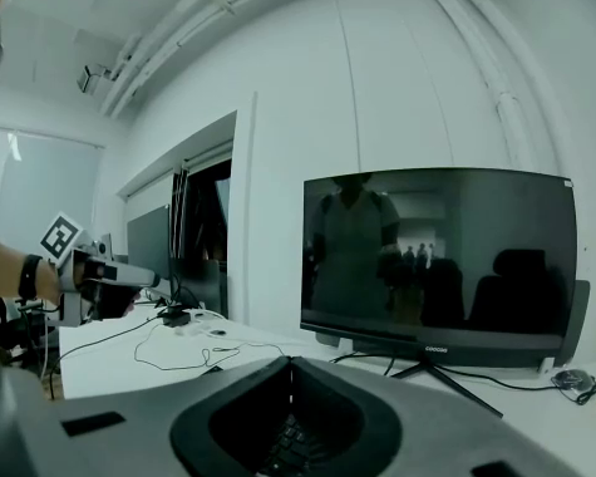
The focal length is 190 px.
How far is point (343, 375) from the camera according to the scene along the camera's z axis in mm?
76

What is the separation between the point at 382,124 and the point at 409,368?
2.486 ft

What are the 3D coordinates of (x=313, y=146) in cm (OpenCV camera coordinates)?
(6.0, -36.1, 71.6)

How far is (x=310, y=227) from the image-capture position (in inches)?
17.65

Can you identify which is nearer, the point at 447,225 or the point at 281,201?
the point at 447,225

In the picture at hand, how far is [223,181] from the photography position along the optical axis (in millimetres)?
1269

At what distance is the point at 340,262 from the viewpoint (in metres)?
0.408

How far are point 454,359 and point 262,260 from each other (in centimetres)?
71.8

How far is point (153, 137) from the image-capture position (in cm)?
142.8

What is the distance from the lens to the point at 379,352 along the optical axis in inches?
17.35

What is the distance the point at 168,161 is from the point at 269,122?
3.516ft

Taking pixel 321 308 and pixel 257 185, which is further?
pixel 257 185

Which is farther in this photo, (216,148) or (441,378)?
(216,148)

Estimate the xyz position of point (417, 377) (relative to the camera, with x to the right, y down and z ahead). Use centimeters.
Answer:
(29.0, 32.0, 33.8)

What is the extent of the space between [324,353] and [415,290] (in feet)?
1.057

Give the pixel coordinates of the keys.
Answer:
(285, 441)

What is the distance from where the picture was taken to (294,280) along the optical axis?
69.4 cm

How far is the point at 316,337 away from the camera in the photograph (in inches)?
20.50
